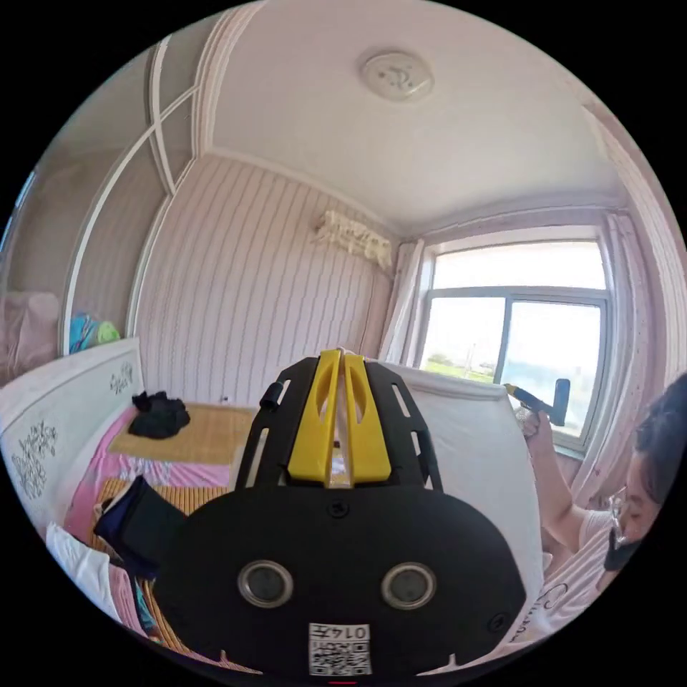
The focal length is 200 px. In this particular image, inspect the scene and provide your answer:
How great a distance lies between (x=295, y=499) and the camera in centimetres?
4.7

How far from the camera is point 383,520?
4.2 centimetres

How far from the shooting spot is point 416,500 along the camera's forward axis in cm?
4.7

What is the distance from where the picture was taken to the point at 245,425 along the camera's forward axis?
1513mm

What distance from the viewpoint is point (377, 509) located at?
4.5 centimetres

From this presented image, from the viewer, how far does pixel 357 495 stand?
0.161ft

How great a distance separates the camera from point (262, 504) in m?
0.044
